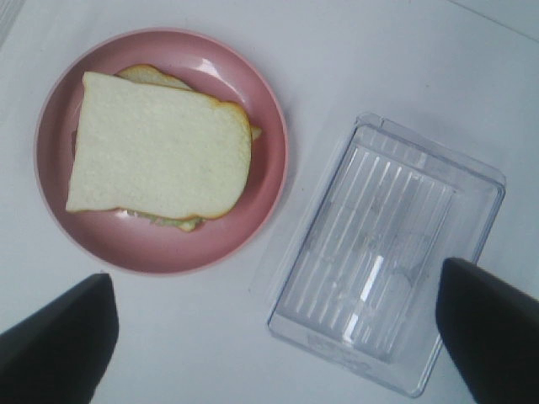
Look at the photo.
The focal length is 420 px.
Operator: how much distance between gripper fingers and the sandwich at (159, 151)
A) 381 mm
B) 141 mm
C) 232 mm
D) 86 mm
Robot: C)
